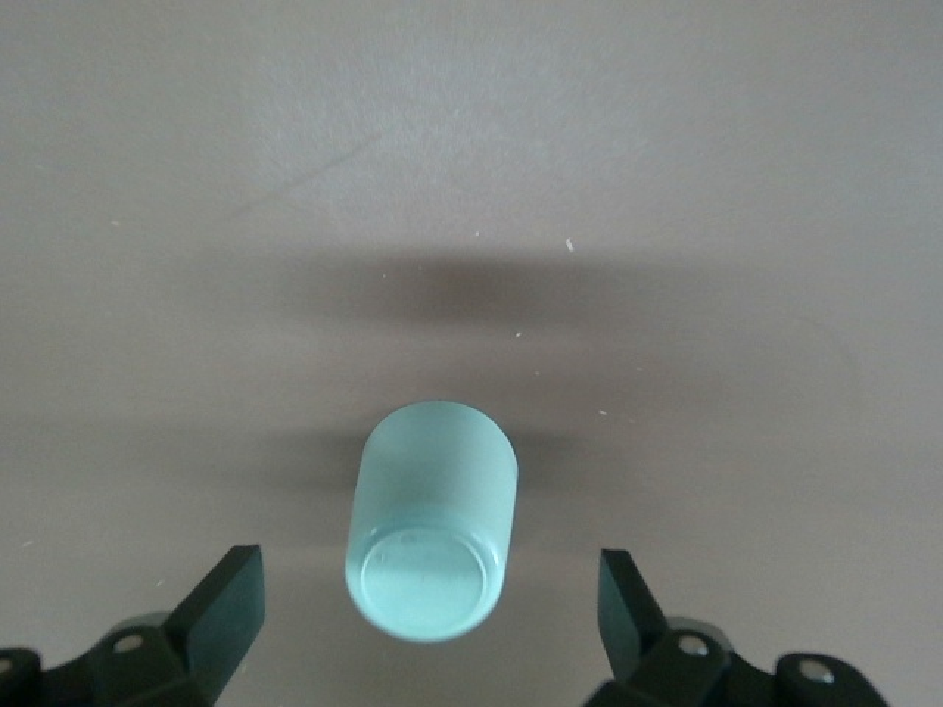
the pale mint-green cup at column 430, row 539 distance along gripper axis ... 1.0 in
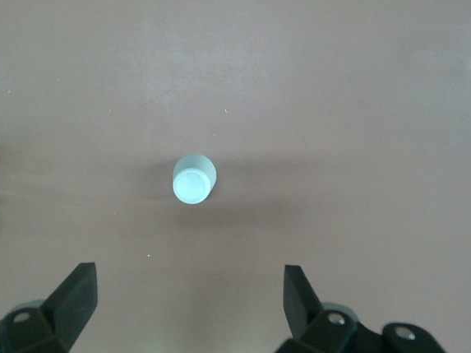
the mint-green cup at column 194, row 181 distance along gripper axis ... 12.4 in
